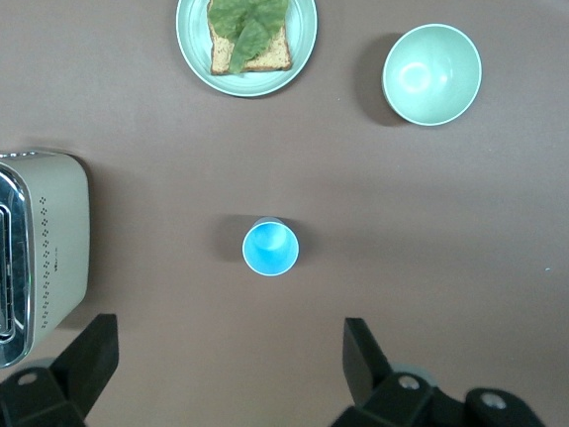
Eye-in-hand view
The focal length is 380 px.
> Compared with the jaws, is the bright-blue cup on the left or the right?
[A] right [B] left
[A] right
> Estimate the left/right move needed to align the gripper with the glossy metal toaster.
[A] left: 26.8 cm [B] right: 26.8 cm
[A] left: 26.8 cm
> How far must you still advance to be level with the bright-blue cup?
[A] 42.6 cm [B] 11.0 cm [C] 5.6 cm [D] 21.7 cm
[A] 42.6 cm
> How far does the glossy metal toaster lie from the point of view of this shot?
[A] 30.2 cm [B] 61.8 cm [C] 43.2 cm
[C] 43.2 cm
